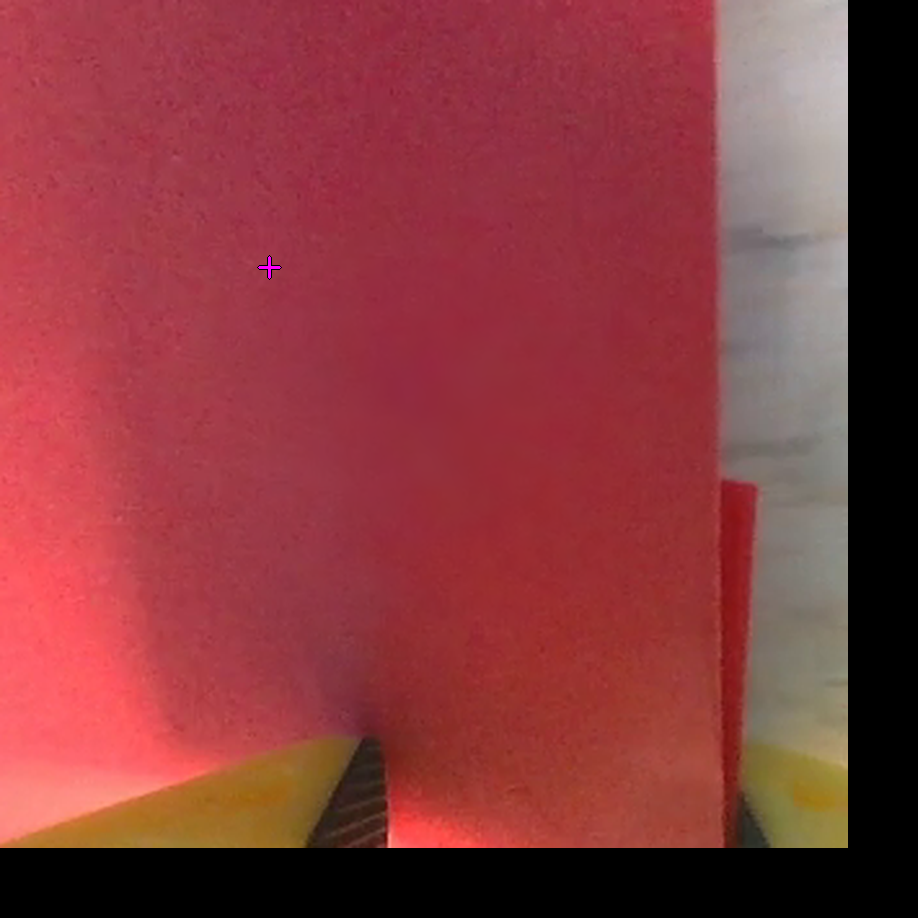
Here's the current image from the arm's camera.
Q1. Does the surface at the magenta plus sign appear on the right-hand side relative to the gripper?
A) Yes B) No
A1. B) No

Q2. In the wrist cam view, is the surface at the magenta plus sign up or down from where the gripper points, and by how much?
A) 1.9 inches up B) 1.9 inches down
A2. A) 1.9 inches up

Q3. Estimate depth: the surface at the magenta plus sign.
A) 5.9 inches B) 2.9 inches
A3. B) 2.9 inches

